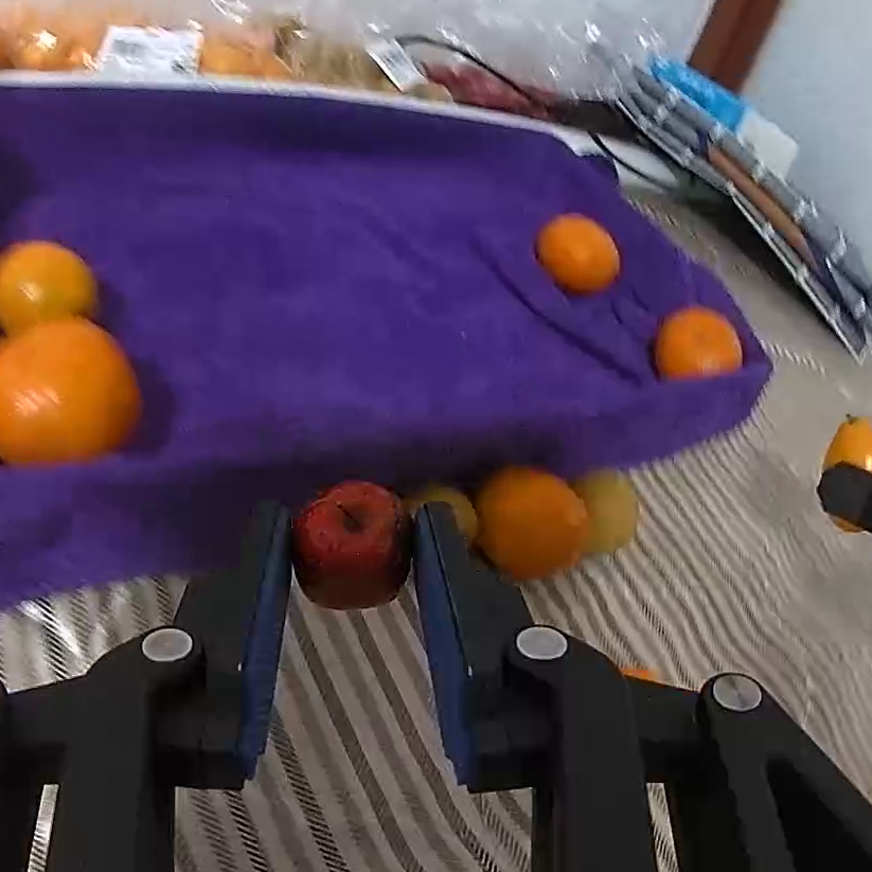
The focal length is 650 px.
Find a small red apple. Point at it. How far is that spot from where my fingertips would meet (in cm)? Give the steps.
Where the fingertips would meet: at (349, 524), depth ≈ 13.1 cm
Small red apple: at (351, 545), depth ≈ 10.8 cm
Ahead = object depth - fingertip depth = 10.8 - 13.1 = -2.3 cm
Right of the fingertips ≈ 0.0 cm
Down from the fingertips ≈ -0.2 cm
Straight-line distance = √(ahead² + right² + down²) = √((-2.3)² + 0.0² + (-0.2)²) = 2.3 cm
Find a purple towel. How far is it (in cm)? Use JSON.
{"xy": [277, 266], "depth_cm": 25.4}
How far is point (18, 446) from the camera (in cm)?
13.6
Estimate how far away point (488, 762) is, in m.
0.07
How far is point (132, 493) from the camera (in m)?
0.14
